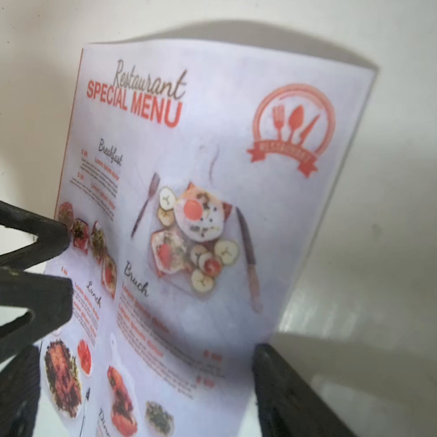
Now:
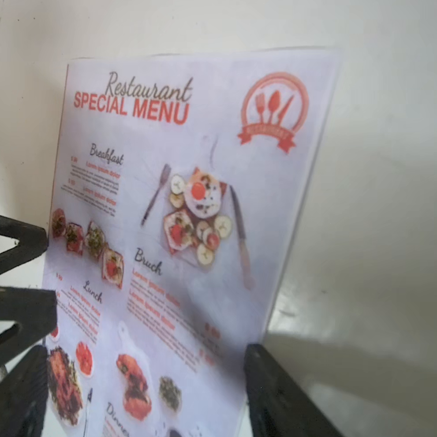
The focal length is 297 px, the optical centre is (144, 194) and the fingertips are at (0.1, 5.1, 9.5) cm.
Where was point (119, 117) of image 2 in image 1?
[121, 111]
